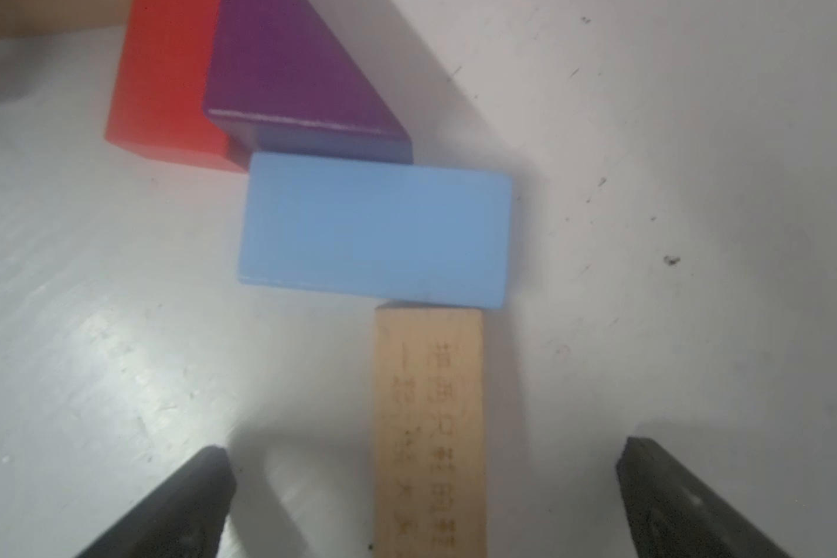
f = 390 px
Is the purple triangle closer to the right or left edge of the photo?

left

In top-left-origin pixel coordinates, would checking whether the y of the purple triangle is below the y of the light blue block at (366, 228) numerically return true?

yes

